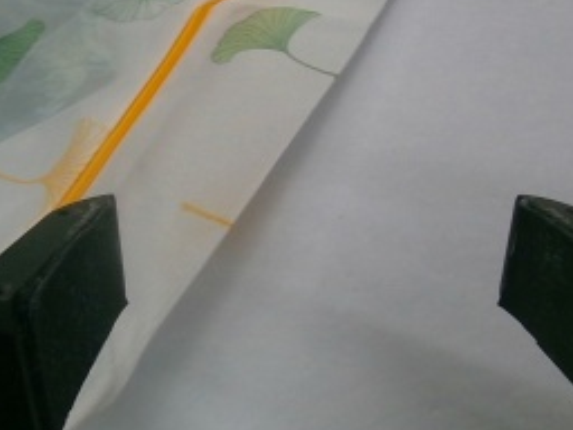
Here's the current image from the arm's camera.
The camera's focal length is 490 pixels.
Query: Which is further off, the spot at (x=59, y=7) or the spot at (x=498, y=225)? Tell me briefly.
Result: The spot at (x=59, y=7) sits farther back.
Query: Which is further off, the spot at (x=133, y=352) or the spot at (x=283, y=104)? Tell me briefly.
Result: The spot at (x=283, y=104) sits farther back.
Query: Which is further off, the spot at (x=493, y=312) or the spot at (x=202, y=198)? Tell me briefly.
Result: The spot at (x=202, y=198) sits farther back.
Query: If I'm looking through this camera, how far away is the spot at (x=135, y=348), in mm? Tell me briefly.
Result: Roughly 152 millimetres.
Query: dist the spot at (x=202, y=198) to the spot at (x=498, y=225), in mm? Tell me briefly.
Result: About 103 millimetres apart.
